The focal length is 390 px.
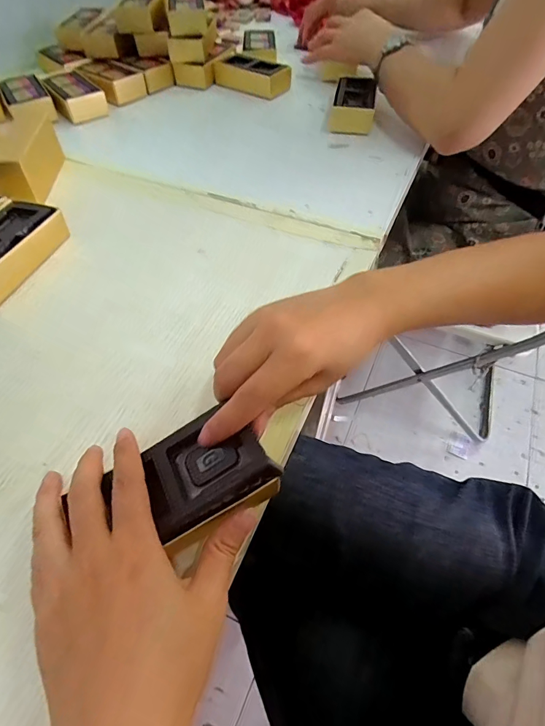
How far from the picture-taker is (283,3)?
870mm

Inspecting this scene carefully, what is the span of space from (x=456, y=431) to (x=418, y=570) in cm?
81.0

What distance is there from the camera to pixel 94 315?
35.9cm

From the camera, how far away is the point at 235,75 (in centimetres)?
60.9

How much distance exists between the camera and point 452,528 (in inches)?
14.14

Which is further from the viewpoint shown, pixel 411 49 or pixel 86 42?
pixel 86 42

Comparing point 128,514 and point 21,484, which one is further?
point 21,484

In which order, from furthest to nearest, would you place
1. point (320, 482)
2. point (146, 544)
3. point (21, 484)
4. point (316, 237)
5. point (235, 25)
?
point (235, 25), point (316, 237), point (320, 482), point (21, 484), point (146, 544)

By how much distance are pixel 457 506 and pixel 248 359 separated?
0.993ft

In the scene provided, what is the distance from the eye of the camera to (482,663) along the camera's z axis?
0.982 feet

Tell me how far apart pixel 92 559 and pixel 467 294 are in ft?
0.898

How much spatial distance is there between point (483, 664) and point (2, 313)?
19.36 inches

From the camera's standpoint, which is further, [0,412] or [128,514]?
[0,412]

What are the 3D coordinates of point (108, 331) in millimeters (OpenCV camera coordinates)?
(-144, -28, 344)

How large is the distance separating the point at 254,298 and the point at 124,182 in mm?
255

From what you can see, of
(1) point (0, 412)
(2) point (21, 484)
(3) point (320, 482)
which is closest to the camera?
(2) point (21, 484)

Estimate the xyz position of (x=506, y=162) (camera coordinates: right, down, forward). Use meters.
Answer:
(0.356, -0.306, 0.598)

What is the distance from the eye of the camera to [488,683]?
11.34 inches

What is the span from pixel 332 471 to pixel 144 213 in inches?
13.51

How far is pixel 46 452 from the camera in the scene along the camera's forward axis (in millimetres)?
271

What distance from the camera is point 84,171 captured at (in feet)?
1.624

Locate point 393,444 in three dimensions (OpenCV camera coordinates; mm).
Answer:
(327, 219, 1057)

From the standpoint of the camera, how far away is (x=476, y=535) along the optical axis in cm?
36.3
